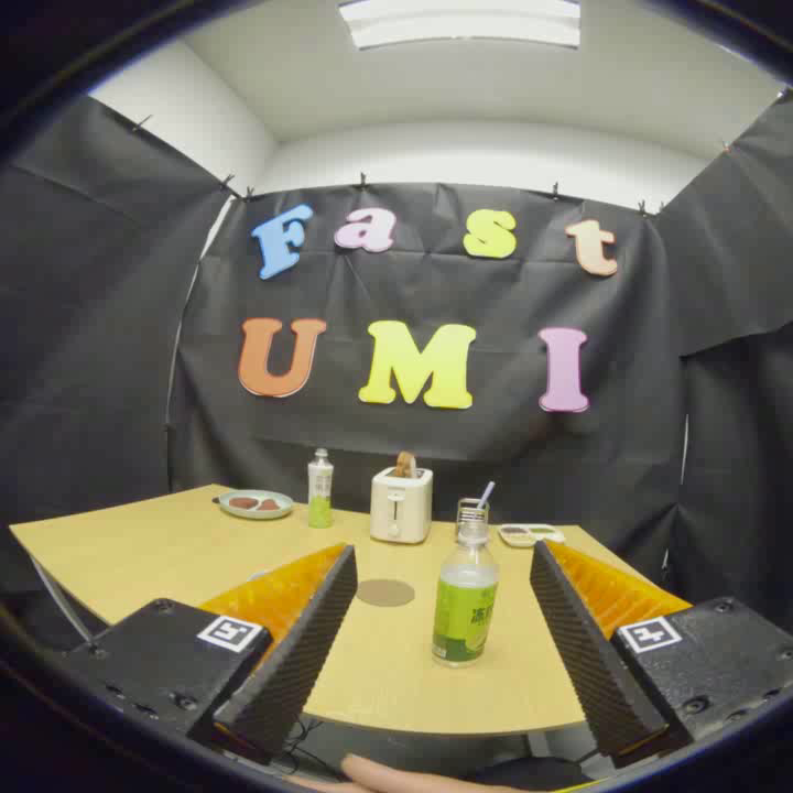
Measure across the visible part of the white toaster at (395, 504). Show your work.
Actual size ≈ 12.9 cm
Opposite edges: (371, 503), (431, 506)
Apparent size = √((431 − 371)² + (506 − 503)²) = 60 px
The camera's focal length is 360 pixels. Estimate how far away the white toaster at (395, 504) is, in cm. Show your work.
Depth = focal length × actual size ÷ apparent size = 360 × 12.9 ÷ 60 = 77.4 cm
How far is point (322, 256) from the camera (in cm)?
112.2
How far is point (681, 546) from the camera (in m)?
0.88
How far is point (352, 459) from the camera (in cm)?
103.5
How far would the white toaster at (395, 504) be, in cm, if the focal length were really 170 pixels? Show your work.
Depth = focal length × actual size ÷ apparent size = 170 × 12.9 ÷ 60 = 36.5 cm
